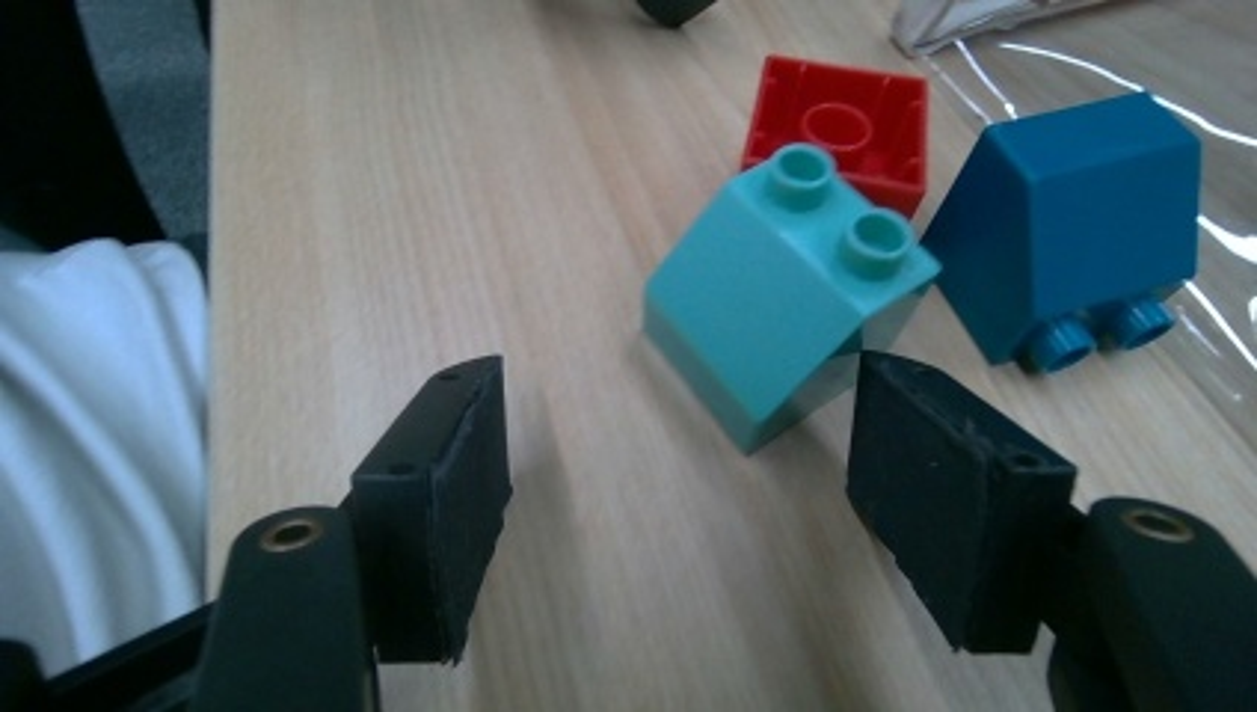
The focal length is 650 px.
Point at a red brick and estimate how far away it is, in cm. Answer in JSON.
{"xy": [840, 126], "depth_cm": 12.2}
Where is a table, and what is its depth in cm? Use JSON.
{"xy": [386, 191], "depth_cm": 14.1}
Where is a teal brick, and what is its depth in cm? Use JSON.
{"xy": [787, 298], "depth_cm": 9.6}
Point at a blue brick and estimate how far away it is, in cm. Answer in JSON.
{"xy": [1062, 215], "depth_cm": 10.0}
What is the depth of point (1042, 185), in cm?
9.9
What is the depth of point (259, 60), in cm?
16.5
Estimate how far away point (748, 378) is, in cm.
10.1
